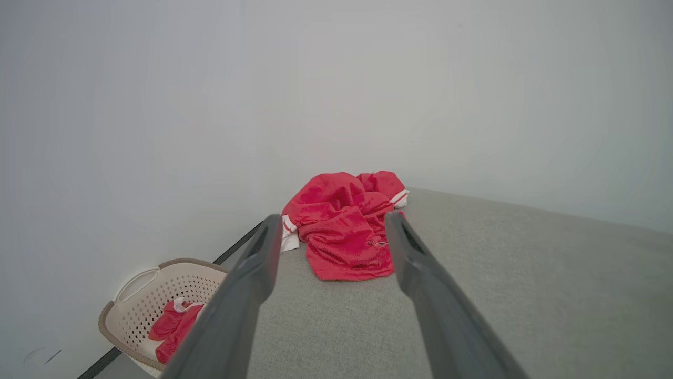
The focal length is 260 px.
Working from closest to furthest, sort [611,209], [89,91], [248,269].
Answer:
[248,269]
[89,91]
[611,209]

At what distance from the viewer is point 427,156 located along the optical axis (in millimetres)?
708

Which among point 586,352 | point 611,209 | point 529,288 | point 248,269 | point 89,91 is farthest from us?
point 611,209

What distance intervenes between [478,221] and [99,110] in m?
0.738

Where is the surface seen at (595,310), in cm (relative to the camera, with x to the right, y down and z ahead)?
(29.4, 14.3, 27.3)

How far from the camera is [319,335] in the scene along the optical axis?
0.898ft

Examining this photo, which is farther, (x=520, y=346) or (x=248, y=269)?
(x=520, y=346)

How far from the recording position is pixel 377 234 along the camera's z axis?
391 mm

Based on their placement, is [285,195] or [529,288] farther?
[285,195]

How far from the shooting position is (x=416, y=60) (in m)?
0.624

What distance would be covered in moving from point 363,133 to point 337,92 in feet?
0.450

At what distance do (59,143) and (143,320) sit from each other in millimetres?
419

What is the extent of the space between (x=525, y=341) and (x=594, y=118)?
573 mm

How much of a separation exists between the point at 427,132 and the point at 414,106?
0.077m

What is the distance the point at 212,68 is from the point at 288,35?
236mm

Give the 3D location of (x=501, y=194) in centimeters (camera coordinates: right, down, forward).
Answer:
(44.4, 3.1, 67.5)

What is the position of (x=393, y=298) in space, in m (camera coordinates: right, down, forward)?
(0.070, 0.137, 0.306)

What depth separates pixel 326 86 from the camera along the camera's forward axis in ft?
2.420

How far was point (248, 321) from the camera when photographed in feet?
0.227

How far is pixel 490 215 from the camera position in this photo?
1.486 feet

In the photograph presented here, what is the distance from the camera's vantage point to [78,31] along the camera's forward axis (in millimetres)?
434

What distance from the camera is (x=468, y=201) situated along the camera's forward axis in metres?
0.505

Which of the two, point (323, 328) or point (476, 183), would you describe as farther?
point (476, 183)
